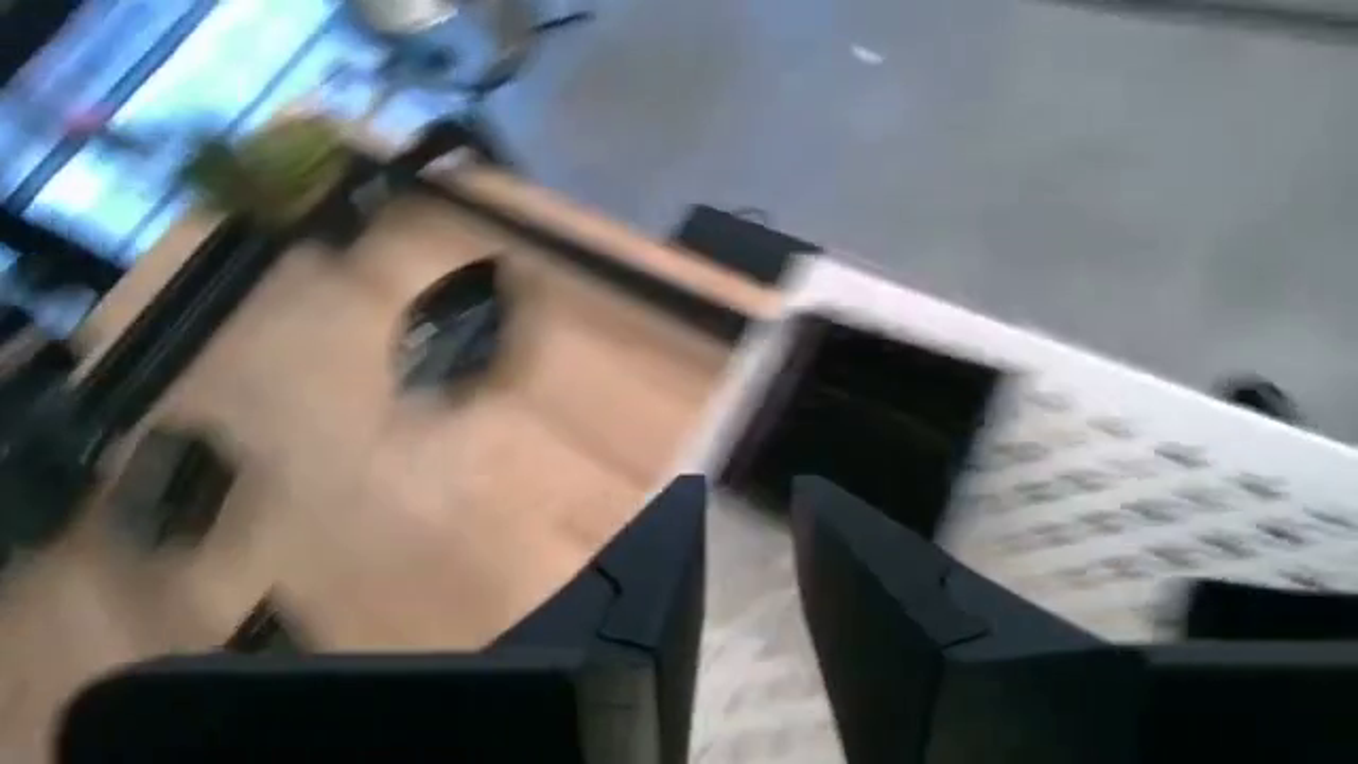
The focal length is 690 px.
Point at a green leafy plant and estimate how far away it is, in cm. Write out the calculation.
Location: (262, 177)
Edges: (199, 191), (348, 158)
Span in pixels = √((348 − 199)² + (191 − 158)²) = 153 px
Actual span ≈ 10.8 cm
Distance from the camera = focal length × actual span ÷ span in pixels = 690 × 10.8 ÷ 153 = 48.7 cm
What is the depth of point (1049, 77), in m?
1.43
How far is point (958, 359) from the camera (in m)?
0.18
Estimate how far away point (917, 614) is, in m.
0.06
